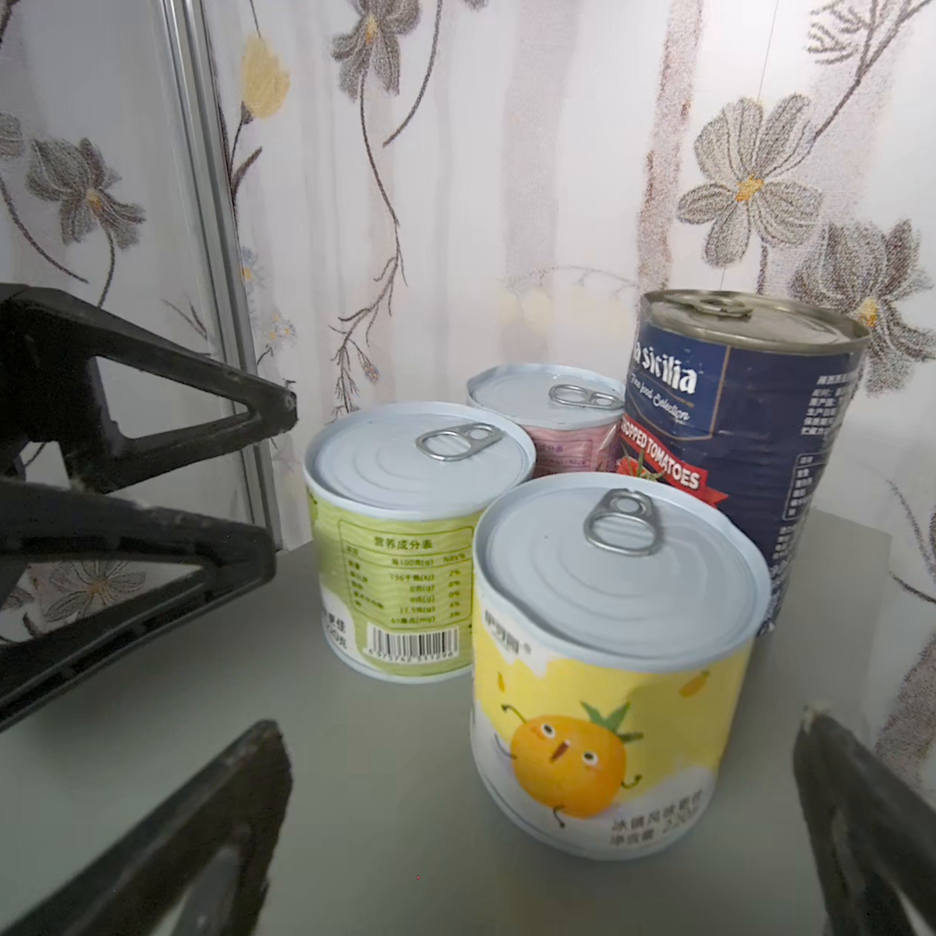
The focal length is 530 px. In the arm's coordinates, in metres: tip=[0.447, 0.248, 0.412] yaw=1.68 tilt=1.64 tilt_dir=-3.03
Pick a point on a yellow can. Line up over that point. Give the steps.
Yellow can: at (608, 664)
Going straight down, the gripper lands: below the image
Error right in the image ≈ 0.014 m
Error up in the image ≈ 0.015 m
Image right, in the arm's axes = (cos(yaw), sin(yaw)) = (cos(1.68), sin(1.68)) = (-0.109, 0.994)
Image up, in the arm's axes = (-sin(yaw), cos(yaw)) = (-0.994, -0.109)
Move = error right * image right + error up * image up = 0.014 * (-0.109, 0.994) + 0.015 * (-0.994, -0.109) = (-0.016, 0.012) m
New position = tip + move = (0.447, 0.248) + (-0.016, 0.012) = (0.431, 0.260) m
Length of the move = sqrt((-0.016)^2 + 0.012^2) = 0.02000 m
Already lined up (within 0.02 m)? 0.02000 >= 0.02, so no
